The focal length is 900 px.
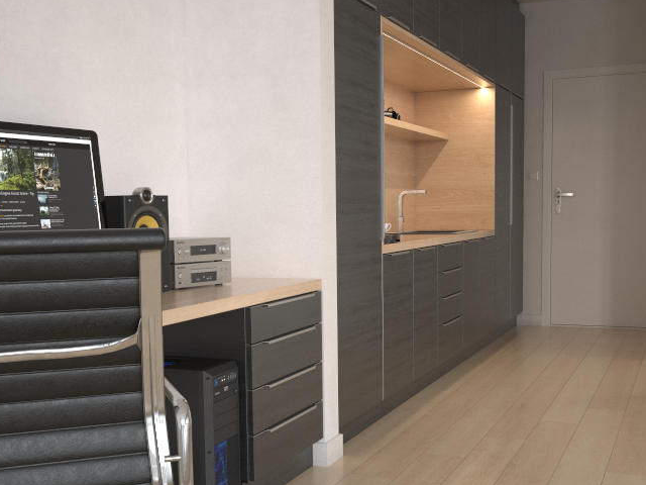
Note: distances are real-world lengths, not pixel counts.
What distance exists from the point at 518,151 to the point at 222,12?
171 inches

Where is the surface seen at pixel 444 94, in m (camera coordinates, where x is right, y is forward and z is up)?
(0.89, 6.71, 1.08)

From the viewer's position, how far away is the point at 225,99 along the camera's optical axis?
3.63 metres

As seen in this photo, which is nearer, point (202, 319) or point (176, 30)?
point (202, 319)

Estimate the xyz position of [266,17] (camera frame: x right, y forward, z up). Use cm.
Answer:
(-22, 355, 88)

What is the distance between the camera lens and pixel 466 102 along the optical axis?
665 cm

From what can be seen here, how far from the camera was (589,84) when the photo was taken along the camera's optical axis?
751 cm

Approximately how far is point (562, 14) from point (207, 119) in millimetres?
4795

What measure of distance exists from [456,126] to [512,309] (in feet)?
5.31

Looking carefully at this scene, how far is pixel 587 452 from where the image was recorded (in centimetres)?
372

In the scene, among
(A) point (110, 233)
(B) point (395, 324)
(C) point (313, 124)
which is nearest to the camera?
(A) point (110, 233)

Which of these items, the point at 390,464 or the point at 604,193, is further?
the point at 604,193

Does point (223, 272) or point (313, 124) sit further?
point (313, 124)

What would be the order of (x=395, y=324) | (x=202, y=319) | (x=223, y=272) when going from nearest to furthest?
(x=202, y=319), (x=223, y=272), (x=395, y=324)

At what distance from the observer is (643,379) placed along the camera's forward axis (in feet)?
17.3

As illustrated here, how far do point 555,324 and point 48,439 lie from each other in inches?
259

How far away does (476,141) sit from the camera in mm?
6638

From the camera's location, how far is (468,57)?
5797mm

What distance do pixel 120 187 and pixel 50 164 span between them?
0.60 m

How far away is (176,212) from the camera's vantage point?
3.63m

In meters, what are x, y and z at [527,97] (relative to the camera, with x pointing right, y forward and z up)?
(1.71, 7.70, 1.21)

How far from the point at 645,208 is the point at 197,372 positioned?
18.2 feet

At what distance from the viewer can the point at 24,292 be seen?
151cm
